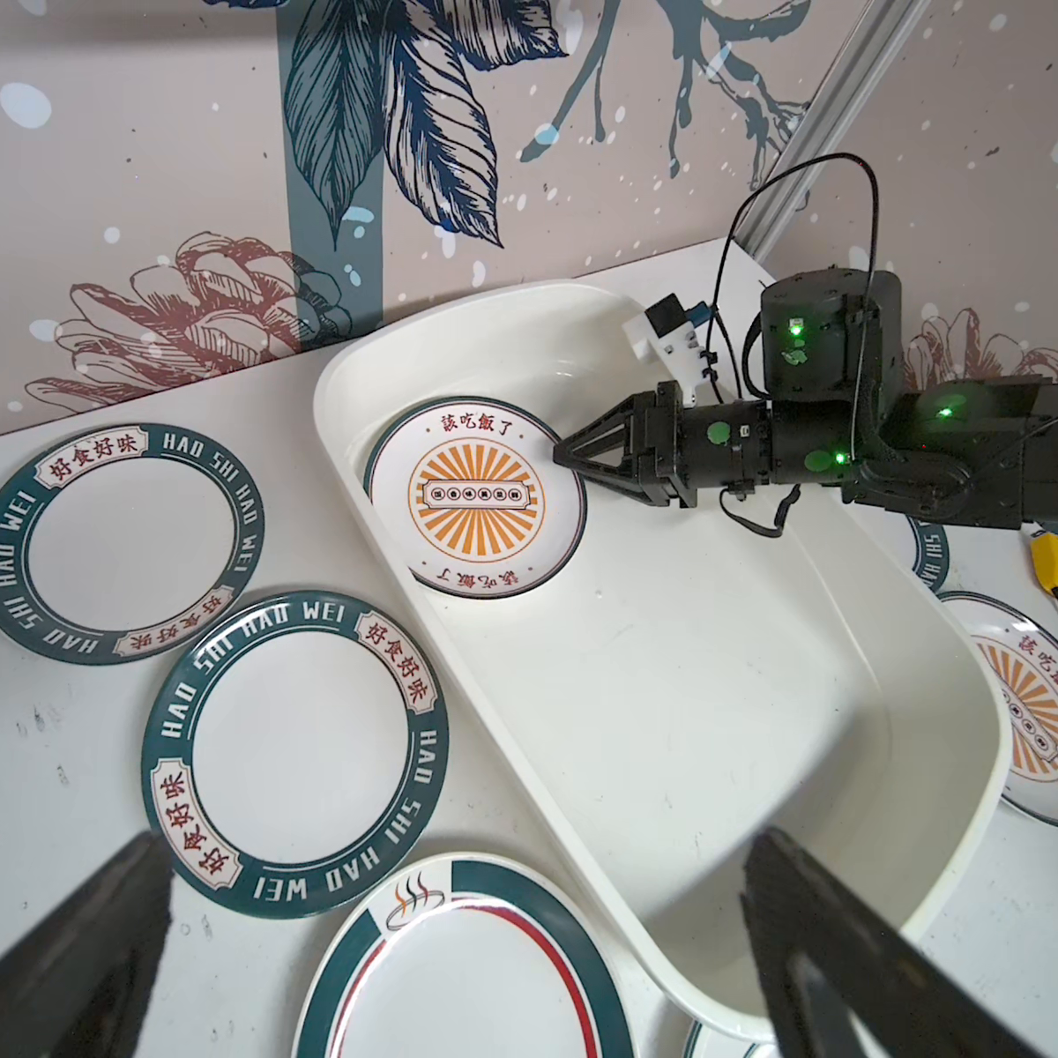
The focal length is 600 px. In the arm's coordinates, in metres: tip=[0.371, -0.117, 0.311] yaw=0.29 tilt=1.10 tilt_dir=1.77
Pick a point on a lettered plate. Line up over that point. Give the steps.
Lettered plate: pixel (463, 967)
Going straight down, the gripper lands at: (365, 938)
Offset right in the image ≈ 0.055 m
Offset up in the image ≈ -0.013 m
Image right, in the arm's axes = (cos(yaw), sin(yaw)) = (cos(0.29), sin(0.29)) = (0.958, 0.286)
Image up, in the arm's axes = (-sin(yaw), cos(yaw)) = (-0.286, 0.958)
Move = offset right × image right + offset up × image up = 0.055 × (0.958, 0.286) + (-0.013) × (-0.286, 0.958) = (0.056, 0.003) m
Target = tip + move = (0.371, -0.117) + (0.056, 0.003) = (0.427, -0.114) m
Distance to move = √(0.056² + 0.003²) = 0.056 m
Lined up before the move (within 0.02 m)? 0.056 ≥ 0.02, so no
